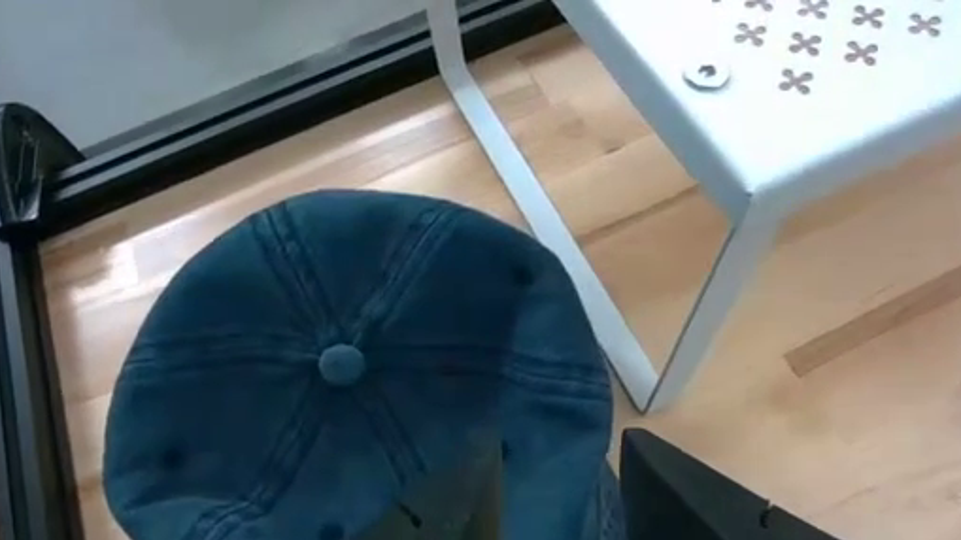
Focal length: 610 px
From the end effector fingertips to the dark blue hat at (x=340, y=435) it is 14.4 cm.
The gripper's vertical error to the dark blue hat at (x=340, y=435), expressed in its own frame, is 5.6 cm down.
